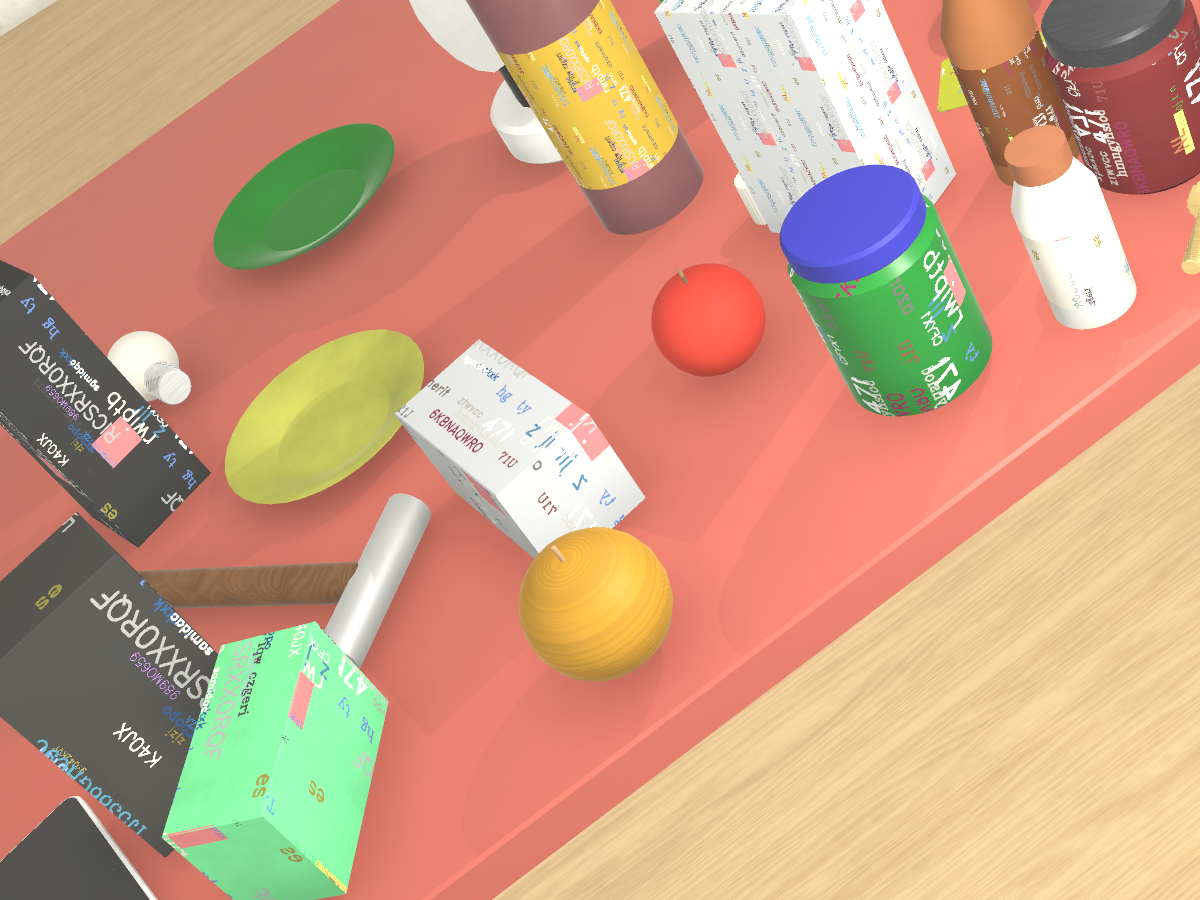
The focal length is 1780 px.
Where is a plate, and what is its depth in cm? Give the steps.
Pixel: (304, 196)
Endpoints: (218, 259), (390, 136)
Span in pixels = √((390 - 218)² + (259 - 136)²) = 211 px
Physical span ≈ 16.3 cm
Depth = focal length × physical span / span in pixels = 1780 × 16.3 / 211 = 137.5 cm
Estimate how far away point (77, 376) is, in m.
1.121
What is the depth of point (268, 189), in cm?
142.1
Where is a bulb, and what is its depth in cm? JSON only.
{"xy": [151, 367], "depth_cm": 125.9}
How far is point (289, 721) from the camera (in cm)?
87.7
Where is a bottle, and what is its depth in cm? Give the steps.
Pixel: (1068, 230)
Endpoints: (1024, 243), (1107, 210)
Span in pixels = √((1107 - 1024)² + (243 - 210)²) = 89 px
Physical span ≈ 4.3 cm
Depth = focal length × physical span / span in pixels = 1780 × 4.3 / 89 = 86.0 cm
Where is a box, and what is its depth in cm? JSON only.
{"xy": [518, 450], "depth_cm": 94.3}
